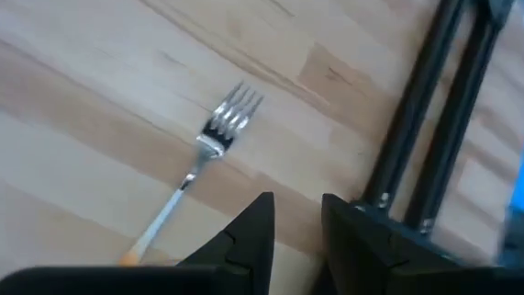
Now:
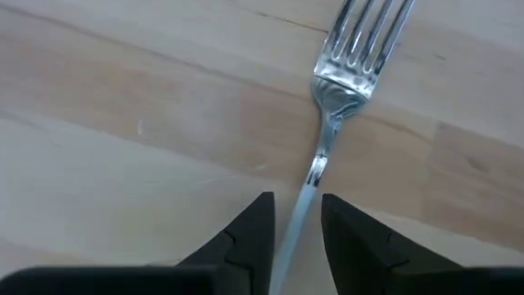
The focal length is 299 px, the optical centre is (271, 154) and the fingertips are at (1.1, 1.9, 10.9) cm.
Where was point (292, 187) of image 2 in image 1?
[171, 187]
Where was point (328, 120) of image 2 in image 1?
[202, 158]
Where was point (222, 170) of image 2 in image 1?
[136, 172]
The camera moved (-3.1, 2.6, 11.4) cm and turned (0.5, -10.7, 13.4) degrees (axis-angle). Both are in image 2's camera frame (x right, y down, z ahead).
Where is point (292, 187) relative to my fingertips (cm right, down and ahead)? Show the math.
Same point in image 1: (171, 187)
Lens distortion: small
Without the rotation = (171, 187) rotated by (-0.5, 10.7, -13.4) degrees = (240, 203)
Shift in x = 240 - 292 = -52 px
Pixels from centre = 240 - 271 = -31 px
Depth = (focal length × move right - pixels from centre × move ahead) / shift = (299 × (-3.1) - (-31) × 11.4) / (-52) = (-926.9 - (-353.4)) / (-52) = -573.5 / (-52) = 11.0 cm
Right of the camera = (x - centre x) × depth / focal length = (292 - 271) × 11.0 / 299 = 0.8 cm
Down from the camera = (y - centre y) × depth / focal length = (187 - 154) × 11.0 / 299 = 1.2 cm
Offset = (right, down, depth) - fingertips = (0.8, 1.2, 11.0) - (1.1, 1.9, 10.9) = (-0.3, -0.7, 0.1) cm
Between the fingers? yes
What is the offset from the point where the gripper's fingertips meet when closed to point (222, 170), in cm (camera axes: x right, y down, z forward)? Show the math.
Same point in image 1: (136, 172)
Lens distortion: small
Without the rotation = (136, 172) rotated by (-0.5, 10.7, -13.4) degrees = (206, 196)
Shift in y = 196 - 170 = 26 px
Pixels from centre = 196 - 154 = 42 px
Depth = (focal length × move down - pixels from centre × move ahead) / shift = (299 × 2.6 - 42 × 11.4) / 26 = (777.4 - 478.8) / 26 = 298.6 / 26 = 11.5 cm
Right of the camera = (x - centre x) × depth / focal length = (222 - 271) × 11.5 / 299 = -1.9 cm
Down from the camera = (y - centre y) × depth / focal length = (170 - 154) × 11.5 / 299 = 0.6 cm
Offset = (right, down, depth) - fingertips = (-1.9, 0.6, 11.5) - (1.1, 1.9, 10.9) = (-3.0, -1.3, 0.6) cm
Between the fingers? maybe
